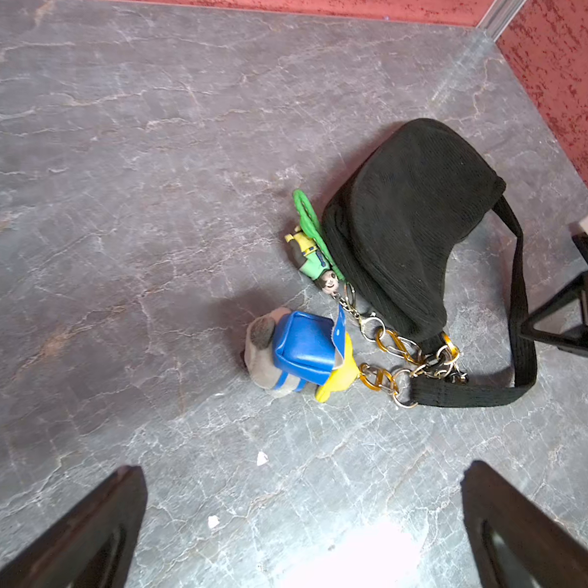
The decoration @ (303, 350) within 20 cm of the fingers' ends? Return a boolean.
True
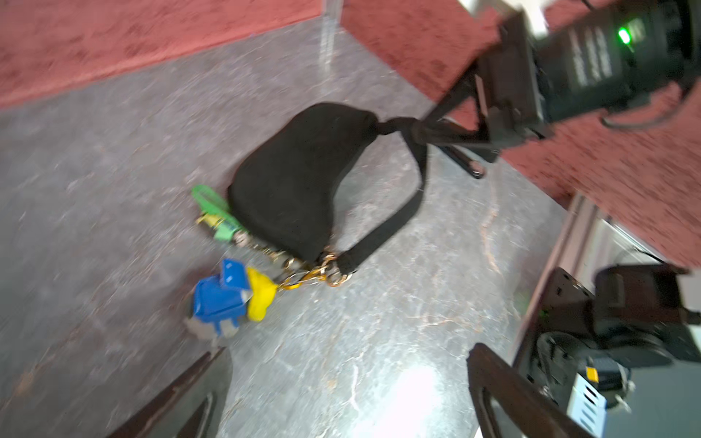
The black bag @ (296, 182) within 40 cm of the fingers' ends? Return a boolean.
True
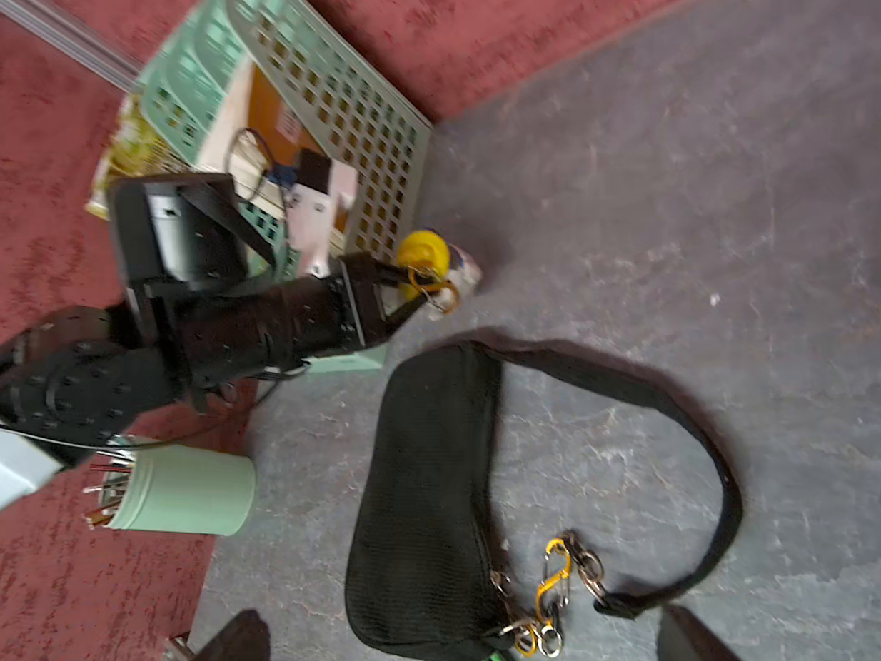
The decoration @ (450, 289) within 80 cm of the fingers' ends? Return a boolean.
True
